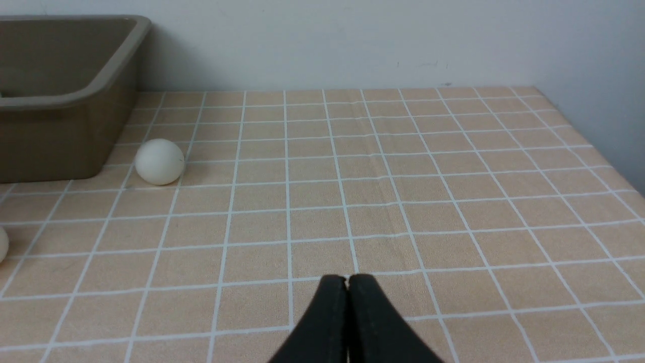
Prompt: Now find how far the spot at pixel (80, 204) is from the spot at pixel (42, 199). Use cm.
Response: 3.6 centimeters

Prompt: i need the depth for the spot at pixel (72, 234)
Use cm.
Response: 36.1 centimeters

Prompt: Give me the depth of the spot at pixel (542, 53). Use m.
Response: 0.549 meters

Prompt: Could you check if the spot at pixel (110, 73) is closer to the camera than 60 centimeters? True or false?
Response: true

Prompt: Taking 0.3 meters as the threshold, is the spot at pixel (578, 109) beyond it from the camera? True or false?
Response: true

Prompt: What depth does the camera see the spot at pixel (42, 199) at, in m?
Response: 0.396 meters

